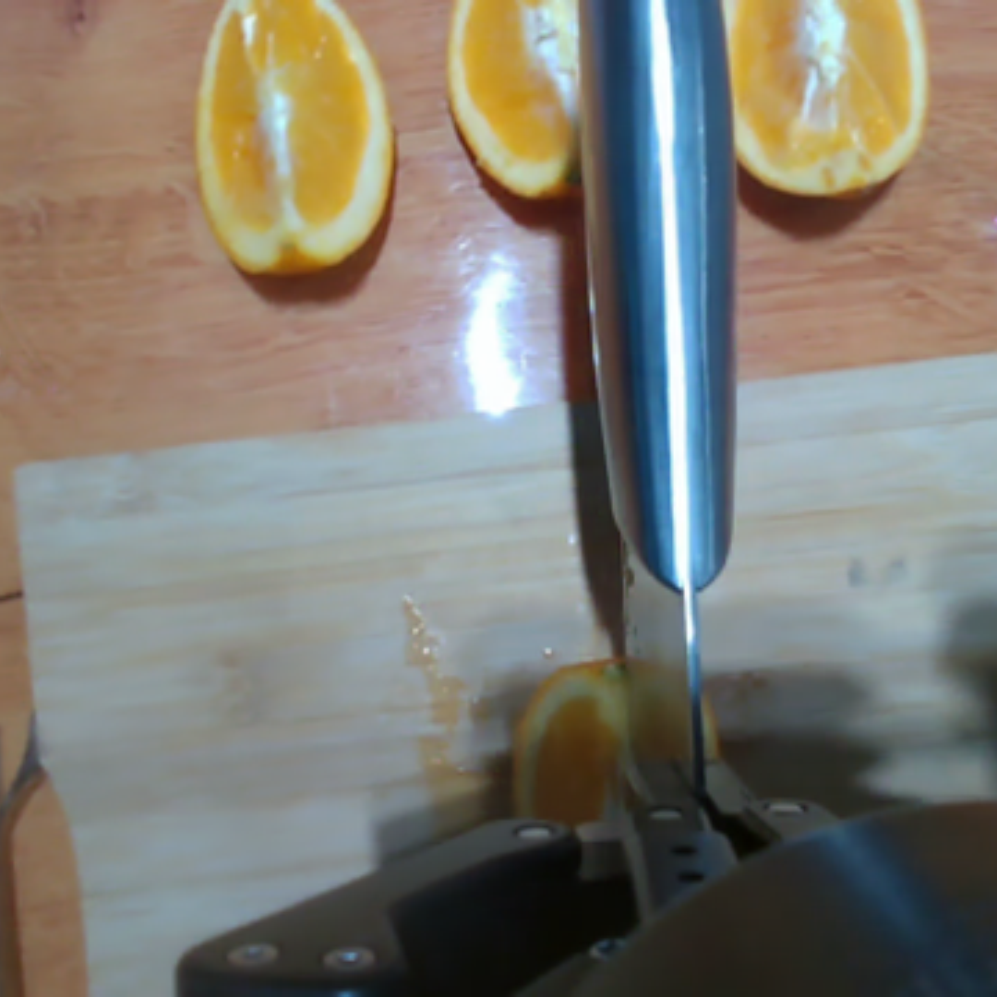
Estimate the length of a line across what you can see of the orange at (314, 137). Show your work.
Physical size ≈ 5.0 cm
Edge pixels: (198, 137), (391, 137)
Apparent size = 391 − 198 = 193 px
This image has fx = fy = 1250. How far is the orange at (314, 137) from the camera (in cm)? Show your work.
Depth = focal length × physical size / apparent size = 1250 × 5.0 / 193 = 32.4 cm
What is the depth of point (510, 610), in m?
0.320
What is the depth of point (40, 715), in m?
0.325
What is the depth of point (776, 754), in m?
0.316
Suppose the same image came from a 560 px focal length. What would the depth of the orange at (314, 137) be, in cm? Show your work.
Depth = focal length × physical size / apparent size = 560 × 5.0 / 193 = 14.5 cm
